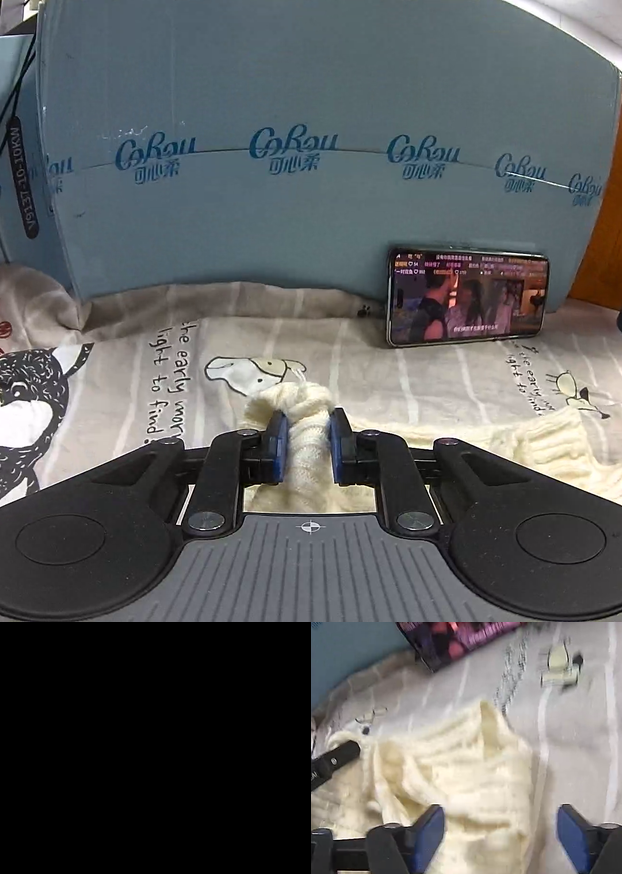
Does the garment @ (460, 774) or the spot at pixel (336, 722) sit farther from the camera? -> The spot at pixel (336, 722)
Work out how far the spot at pixel (528, 858) is from the camera's viewpoint. -> 14.8 centimetres
State how much farther from the camera the spot at pixel (468, 656) is than the spot at pixel (594, 735). -> 13.5 centimetres
Work out how far the spot at pixel (563, 688) is from the camera's viewpoint. -> 21.7 centimetres
